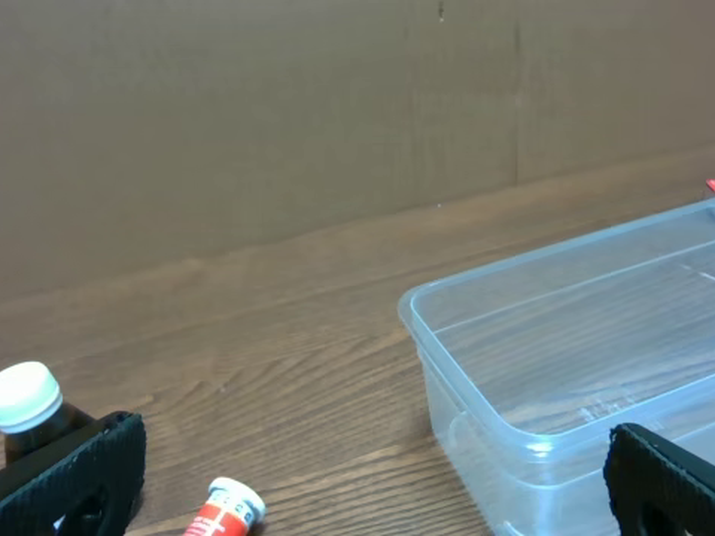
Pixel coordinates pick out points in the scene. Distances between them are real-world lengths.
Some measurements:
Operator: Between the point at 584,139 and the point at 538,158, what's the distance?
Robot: 72 millimetres.
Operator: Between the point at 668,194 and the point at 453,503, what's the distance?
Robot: 499 millimetres.
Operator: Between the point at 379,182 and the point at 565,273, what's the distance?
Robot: 342 millimetres.
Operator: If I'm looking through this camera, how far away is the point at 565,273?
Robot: 309 millimetres.
